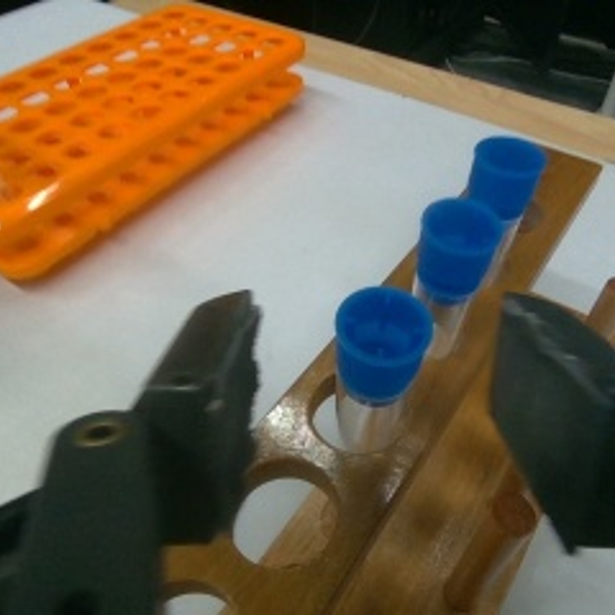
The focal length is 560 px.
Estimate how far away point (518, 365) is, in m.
0.088
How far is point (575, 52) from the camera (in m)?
1.908
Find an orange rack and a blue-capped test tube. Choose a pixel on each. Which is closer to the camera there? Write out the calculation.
Orange rack: pixel (111, 119), depth ~ 29.7 cm
Blue-capped test tube: pixel (383, 319), depth ~ 9.9 cm
Comparison: 9.9 < 29.7
Closer to the camera: blue-capped test tube
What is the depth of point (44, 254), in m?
0.265
